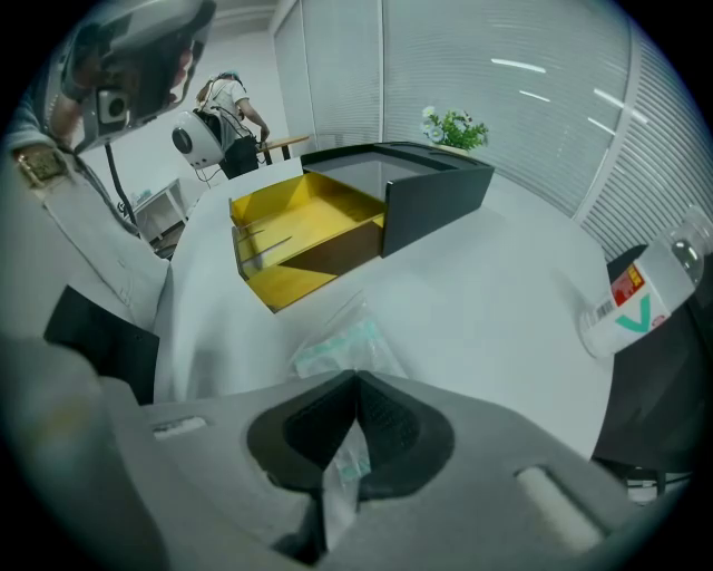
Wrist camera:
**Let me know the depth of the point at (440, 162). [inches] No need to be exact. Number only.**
8

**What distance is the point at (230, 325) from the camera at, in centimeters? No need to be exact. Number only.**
14

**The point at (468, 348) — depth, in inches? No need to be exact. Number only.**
5

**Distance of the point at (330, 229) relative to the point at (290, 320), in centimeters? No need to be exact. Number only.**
13

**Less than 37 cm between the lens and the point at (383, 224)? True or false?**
True.

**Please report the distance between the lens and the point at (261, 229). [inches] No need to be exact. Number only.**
9

